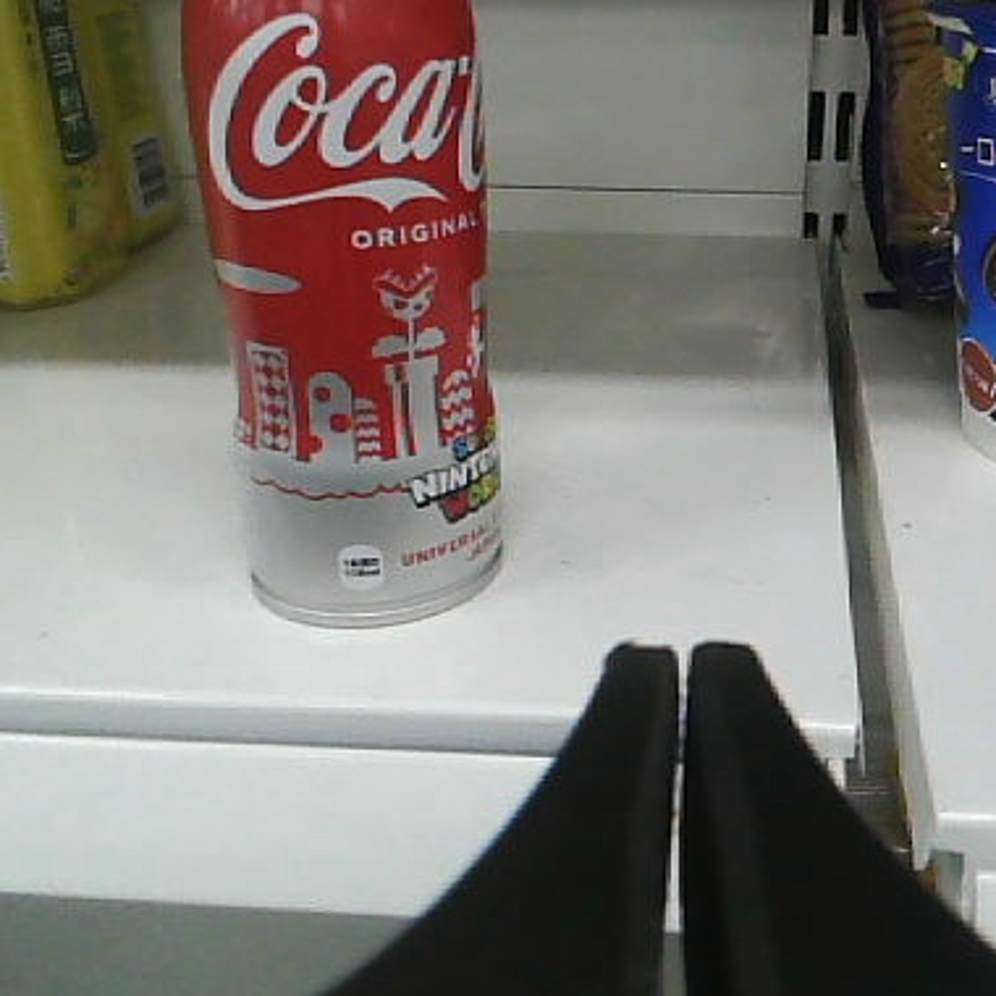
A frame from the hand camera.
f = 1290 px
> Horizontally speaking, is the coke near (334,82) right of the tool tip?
No
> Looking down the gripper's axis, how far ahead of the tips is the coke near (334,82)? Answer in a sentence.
Measured along the approach axis, the fingertips are short of the coke near (334,82) by 0.119 m.
